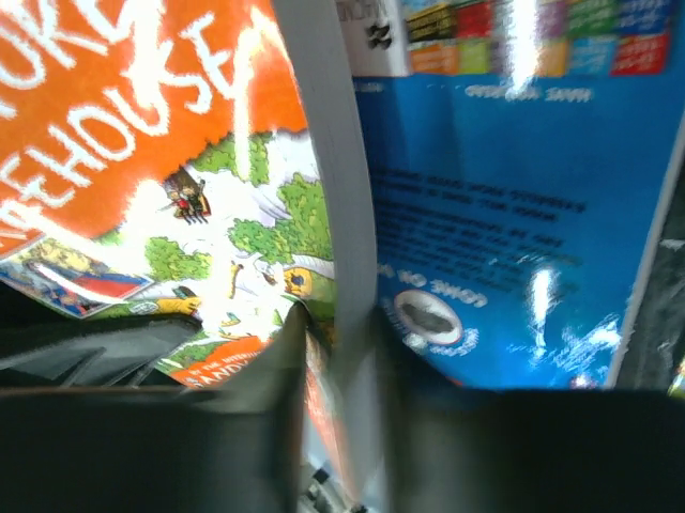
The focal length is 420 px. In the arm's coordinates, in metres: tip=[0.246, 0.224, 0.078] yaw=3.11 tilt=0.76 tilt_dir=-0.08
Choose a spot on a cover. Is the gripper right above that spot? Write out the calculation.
Cover: at (524, 152)
Spot straight below the gripper: (391, 272)
Gap right in the picture ≈ 0.033 m
Gap up in the picture ≈ 0.068 m
Picture right, in the arm's axes = (cos(yaw), sin(yaw)) = (cos(3.11), sin(3.11)) = (-1.000, 0.032)
Picture up, in the arm's axes = (-sin(yaw), cos(yaw)) = (-0.032, -1.000)
Move = gap right × picture right + gap up × picture up = 0.033 × (-1.000, 0.032) + 0.068 × (-0.032, -1.000) = (-0.035, -0.067) m
New position = tip + move = (0.246, 0.224) + (-0.035, -0.067) = (0.211, 0.157) m
Distance to move = √((-0.035)² + (-0.067)²) = 0.076 m
Lined up (within 0.02 m)? 0.076 ≥ 0.02, so no
